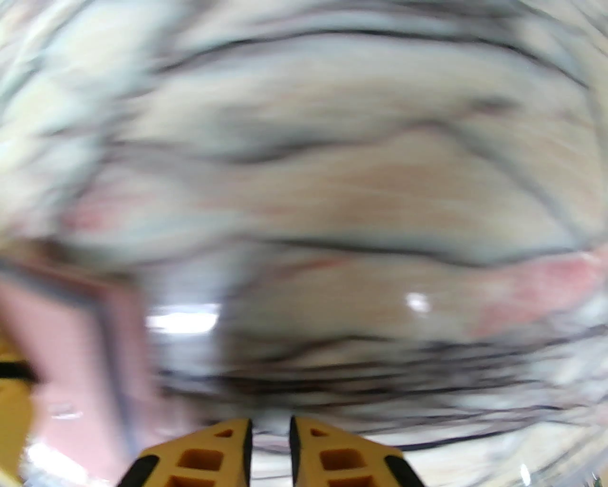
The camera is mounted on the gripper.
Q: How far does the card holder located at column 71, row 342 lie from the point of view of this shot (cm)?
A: 7.6 cm
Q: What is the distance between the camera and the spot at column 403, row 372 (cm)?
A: 8.2 cm
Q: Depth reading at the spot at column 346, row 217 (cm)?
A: 7.1 cm
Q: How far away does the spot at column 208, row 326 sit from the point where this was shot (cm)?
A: 8.5 cm
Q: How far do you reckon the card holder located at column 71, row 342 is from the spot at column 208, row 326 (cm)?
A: 4.3 cm
